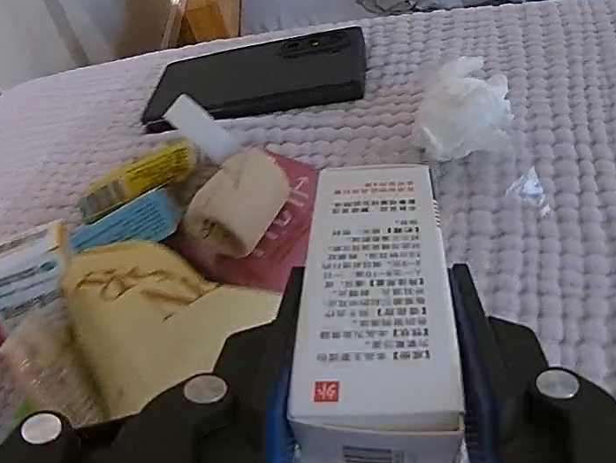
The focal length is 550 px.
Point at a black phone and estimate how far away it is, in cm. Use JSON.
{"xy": [262, 83], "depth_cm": 36.0}
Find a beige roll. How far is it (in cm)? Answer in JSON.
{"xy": [236, 212], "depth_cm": 23.1}
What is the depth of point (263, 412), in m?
0.075
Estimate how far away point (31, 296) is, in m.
0.166
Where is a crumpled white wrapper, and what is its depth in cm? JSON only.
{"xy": [463, 110], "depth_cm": 27.2}
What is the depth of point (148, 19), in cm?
210.9
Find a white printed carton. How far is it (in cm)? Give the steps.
Pixel: (377, 313)
Edges: (295, 336), (457, 336)
Size in the image = 457 - 295 = 162 px
Actual size ≈ 2.8 cm
Distance from the camera = focal length × actual size / size in the image = 550 × 2.8 / 162 = 9.5 cm
